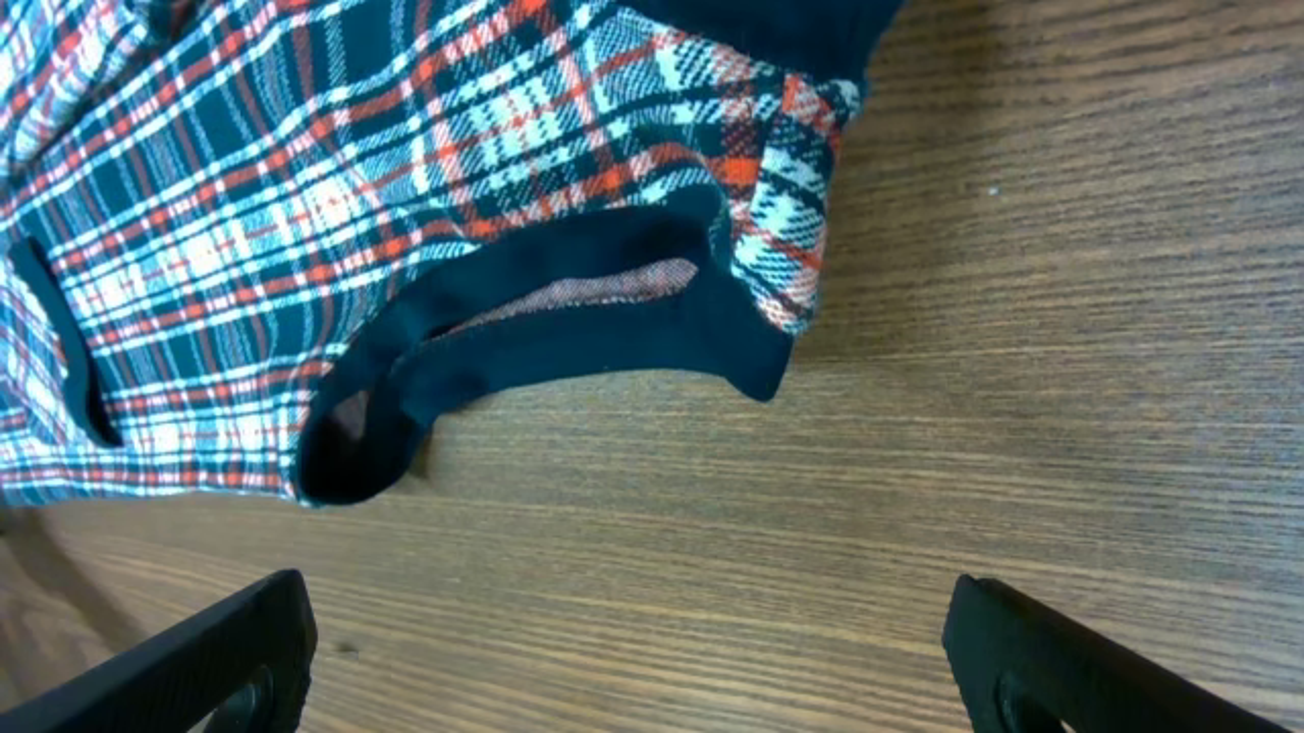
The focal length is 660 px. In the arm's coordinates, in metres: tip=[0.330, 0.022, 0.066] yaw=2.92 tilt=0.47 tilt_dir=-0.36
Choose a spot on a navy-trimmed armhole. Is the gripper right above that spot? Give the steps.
Navy-trimmed armhole: at (532, 328)
Going straight down, the gripper lands at: (793, 405)
Error right in the image ≈ -0.072 m
Error up in the image ≈ 0.010 m
Image right, in the arm's axes = (cos(yaw), sin(yaw)) = (cos(2.92), sin(2.92)) = (-0.976, 0.220)
Image up, in the arm's axes = (-sin(yaw), cos(yaw)) = (-0.220, -0.976)
Move = error right · image right + error up · image up = -0.072 · (-0.976, 0.220) + 0.010 · (-0.220, -0.976) = (0.068, -0.026) m
New position = tip + move = (0.330, 0.022) + (0.068, -0.026) = (0.398, -0.004) m
Length of the move = √(0.068² + (-0.026)²) = 0.073 m
Lined up (within 0.02 m)? 0.073 ≥ 0.02, so no
